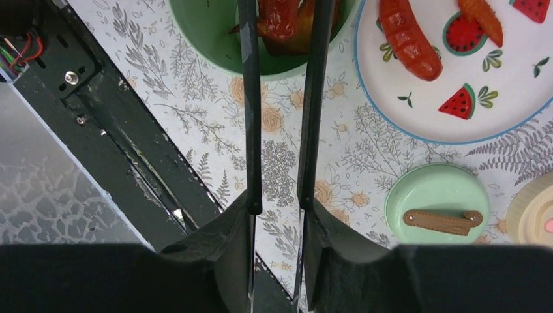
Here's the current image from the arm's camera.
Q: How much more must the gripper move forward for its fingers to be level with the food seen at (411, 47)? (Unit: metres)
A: 0.158 metres
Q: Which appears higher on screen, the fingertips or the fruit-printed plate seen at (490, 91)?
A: the fruit-printed plate seen at (490, 91)
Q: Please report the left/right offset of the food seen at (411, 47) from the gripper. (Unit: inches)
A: 4.7 inches right
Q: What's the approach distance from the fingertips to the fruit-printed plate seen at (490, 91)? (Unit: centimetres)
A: 15.1 centimetres
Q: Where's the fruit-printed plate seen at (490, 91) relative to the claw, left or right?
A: right
